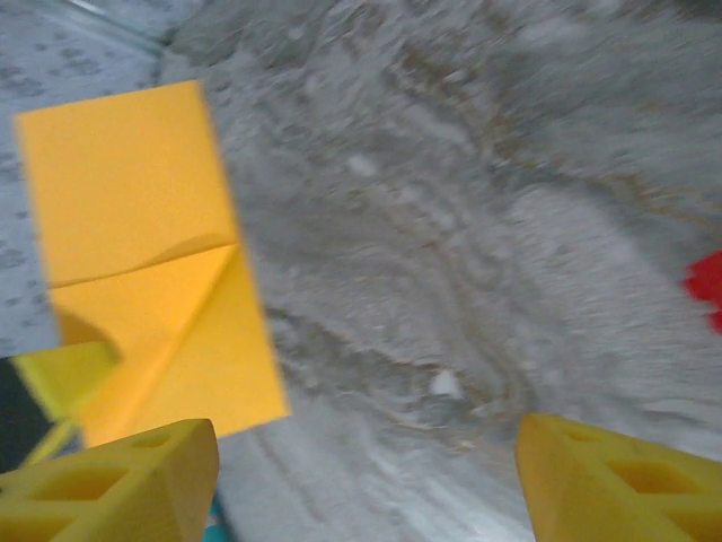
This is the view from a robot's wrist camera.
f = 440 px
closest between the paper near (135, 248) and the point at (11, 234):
paper near (135, 248)
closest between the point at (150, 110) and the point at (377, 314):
point at (150, 110)
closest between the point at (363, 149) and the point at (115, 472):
point at (115, 472)
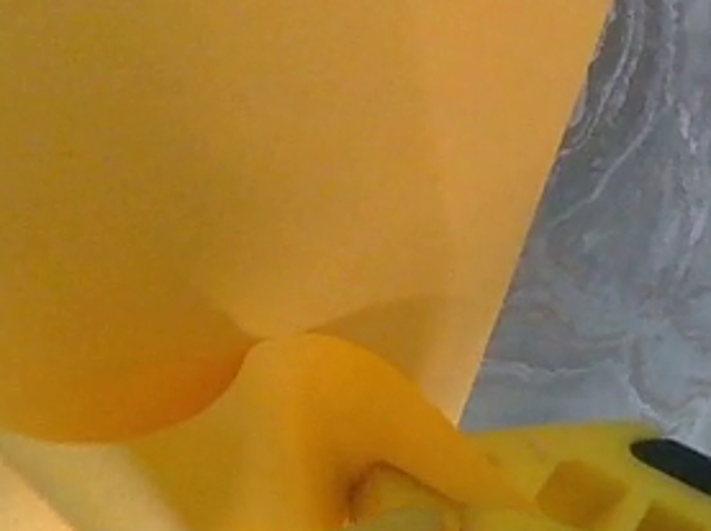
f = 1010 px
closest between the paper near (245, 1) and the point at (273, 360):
paper near (245, 1)
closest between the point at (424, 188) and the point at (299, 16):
point at (299, 16)
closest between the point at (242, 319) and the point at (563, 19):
point at (242, 319)
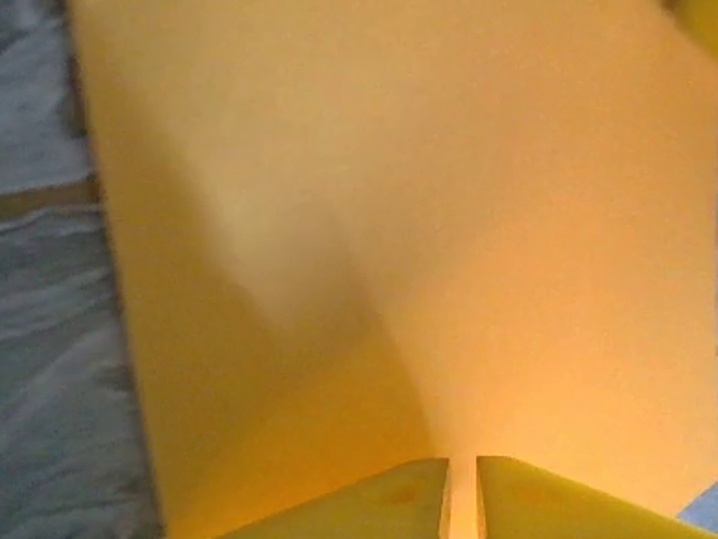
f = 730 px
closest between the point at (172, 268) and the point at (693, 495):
point at (172, 268)
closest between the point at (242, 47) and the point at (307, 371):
point at (242, 47)
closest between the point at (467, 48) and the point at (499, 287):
point at (467, 48)
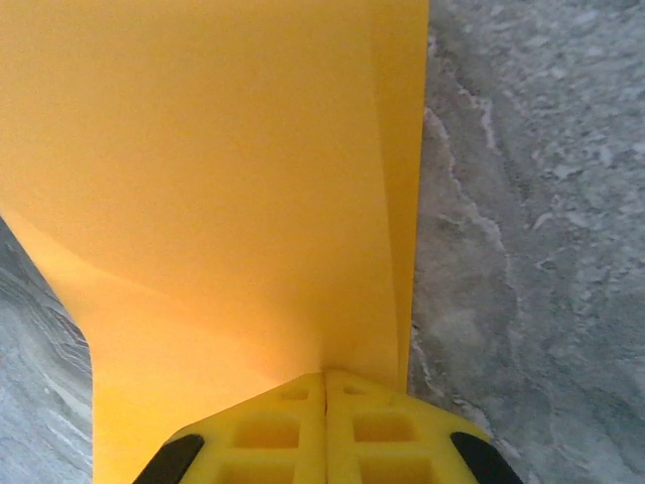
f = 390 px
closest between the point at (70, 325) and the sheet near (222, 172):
sheet near (222, 172)
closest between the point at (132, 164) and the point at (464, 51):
point at (464, 51)
